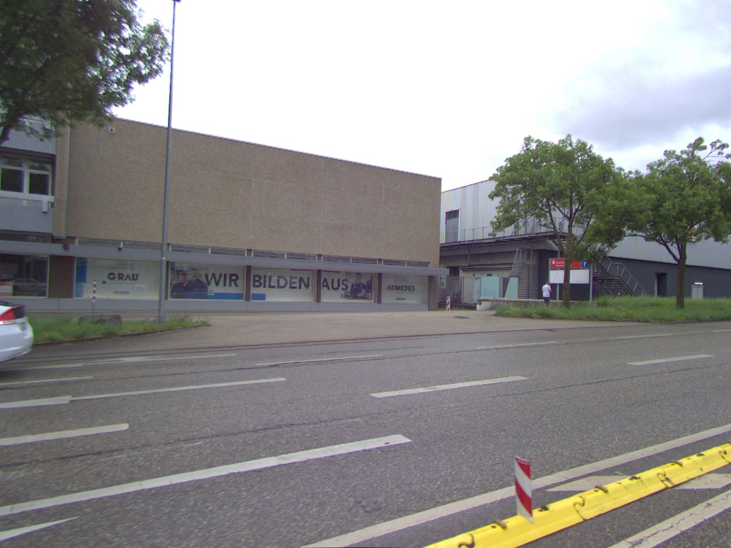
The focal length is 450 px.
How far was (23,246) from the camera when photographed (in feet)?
69.9

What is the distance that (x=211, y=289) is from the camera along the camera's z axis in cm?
2811

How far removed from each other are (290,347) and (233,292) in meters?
19.1

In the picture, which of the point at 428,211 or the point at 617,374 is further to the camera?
the point at 428,211

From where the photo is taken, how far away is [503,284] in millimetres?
36641

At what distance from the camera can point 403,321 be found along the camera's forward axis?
56.2 ft

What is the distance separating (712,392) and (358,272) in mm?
27743

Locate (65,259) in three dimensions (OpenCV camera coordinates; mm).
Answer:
(-16026, -753, 23763)

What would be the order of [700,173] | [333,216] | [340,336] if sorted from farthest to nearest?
[333,216], [700,173], [340,336]

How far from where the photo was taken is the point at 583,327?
53.0ft

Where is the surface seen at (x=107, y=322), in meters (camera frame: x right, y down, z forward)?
(-7.03, 1.26, 12.11)

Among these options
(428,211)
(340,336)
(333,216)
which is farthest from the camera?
(428,211)

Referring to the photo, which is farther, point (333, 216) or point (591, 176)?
point (333, 216)

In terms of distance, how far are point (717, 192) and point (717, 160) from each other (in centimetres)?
203

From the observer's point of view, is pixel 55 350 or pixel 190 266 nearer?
pixel 55 350

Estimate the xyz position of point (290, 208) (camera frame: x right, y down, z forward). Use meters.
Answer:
(-4.99, -4.23, 29.99)

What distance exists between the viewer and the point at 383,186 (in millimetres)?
33542

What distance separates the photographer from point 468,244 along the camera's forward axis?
4457cm

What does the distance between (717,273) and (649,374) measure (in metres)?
58.3

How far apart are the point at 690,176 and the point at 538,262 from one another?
1405 cm

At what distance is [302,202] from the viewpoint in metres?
30.3

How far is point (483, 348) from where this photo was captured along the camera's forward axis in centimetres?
1058

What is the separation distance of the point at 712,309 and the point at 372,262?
1924cm
